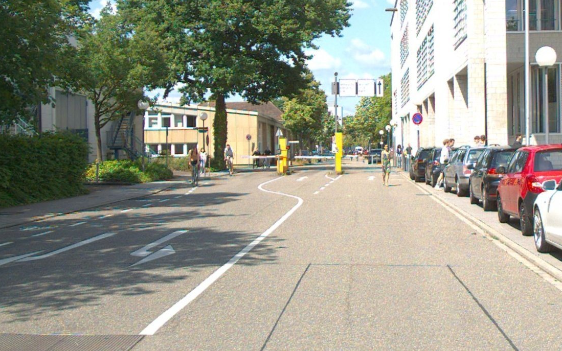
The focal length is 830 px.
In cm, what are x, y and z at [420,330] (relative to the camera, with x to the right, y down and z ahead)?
(122, 130, 723)

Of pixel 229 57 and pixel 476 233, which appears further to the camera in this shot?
pixel 229 57

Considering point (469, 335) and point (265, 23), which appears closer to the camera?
point (469, 335)

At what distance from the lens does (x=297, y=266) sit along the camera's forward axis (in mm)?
11181

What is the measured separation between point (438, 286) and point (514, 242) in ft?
15.1

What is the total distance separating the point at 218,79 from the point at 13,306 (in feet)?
158

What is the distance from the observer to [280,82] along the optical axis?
6162 cm

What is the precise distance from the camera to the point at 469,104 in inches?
1381

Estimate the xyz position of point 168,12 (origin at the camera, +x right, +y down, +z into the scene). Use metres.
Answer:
(-7.73, -10.74, 57.19)

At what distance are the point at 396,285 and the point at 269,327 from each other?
252 cm

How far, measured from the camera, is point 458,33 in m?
38.6

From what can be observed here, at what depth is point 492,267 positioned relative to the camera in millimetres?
10828

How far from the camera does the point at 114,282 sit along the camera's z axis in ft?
33.4

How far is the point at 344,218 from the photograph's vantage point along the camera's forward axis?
1854 cm

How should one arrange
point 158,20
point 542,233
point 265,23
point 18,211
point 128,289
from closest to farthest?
point 128,289, point 542,233, point 18,211, point 265,23, point 158,20

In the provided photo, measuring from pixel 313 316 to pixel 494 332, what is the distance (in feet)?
5.60

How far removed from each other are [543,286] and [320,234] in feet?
21.1

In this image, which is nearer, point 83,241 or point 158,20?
point 83,241

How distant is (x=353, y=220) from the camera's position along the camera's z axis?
18.2 meters

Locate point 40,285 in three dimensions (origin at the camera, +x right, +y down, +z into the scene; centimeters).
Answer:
(-290, 127, 1028)

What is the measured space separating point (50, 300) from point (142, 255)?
151 inches

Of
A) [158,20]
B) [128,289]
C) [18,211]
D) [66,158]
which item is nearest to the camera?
[128,289]

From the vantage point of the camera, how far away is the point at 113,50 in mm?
43555
